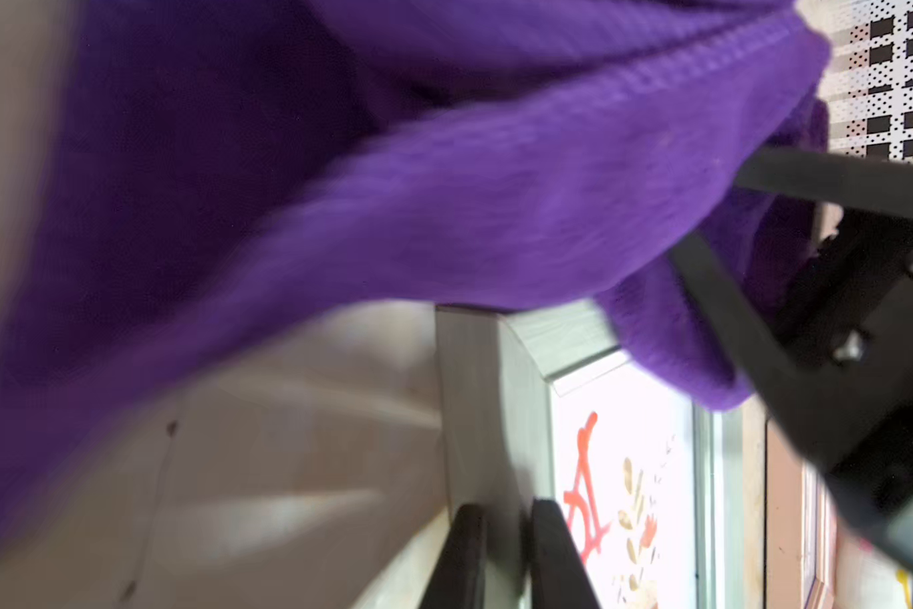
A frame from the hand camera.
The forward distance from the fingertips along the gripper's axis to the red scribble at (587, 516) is 28 mm.
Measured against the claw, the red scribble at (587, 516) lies right.
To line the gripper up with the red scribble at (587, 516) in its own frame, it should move 27 mm to the right and 36 mm down.
